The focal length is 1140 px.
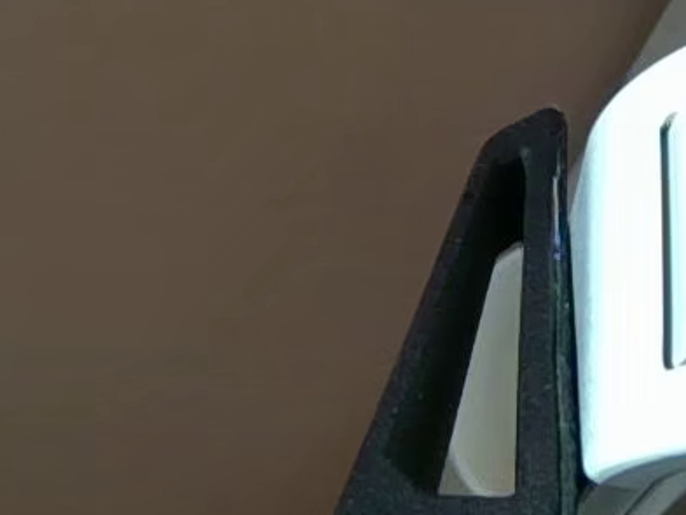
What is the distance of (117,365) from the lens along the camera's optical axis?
1.865 ft

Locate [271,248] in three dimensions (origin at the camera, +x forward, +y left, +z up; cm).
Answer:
(56.3, 3.2, 0.5)

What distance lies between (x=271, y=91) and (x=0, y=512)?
0.807 ft

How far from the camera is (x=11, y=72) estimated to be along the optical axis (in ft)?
1.57

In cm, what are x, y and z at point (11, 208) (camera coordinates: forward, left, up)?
(50.9, 13.6, 2.2)

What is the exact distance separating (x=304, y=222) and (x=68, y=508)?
7.38 inches

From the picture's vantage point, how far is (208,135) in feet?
1.71

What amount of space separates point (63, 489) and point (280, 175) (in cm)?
19.2

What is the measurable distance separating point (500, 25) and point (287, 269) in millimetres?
158

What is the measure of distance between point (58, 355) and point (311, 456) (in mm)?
157

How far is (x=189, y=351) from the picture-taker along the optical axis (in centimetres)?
57.9

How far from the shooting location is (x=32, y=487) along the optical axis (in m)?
0.59

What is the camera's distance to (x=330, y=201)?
0.56 m

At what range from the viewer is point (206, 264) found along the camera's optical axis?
555 mm

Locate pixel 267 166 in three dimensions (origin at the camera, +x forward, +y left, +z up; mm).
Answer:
(539, 32, 43)

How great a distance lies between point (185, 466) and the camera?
0.62 metres

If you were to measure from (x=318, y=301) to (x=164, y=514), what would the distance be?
0.466 feet

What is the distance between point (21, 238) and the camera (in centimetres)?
51.8
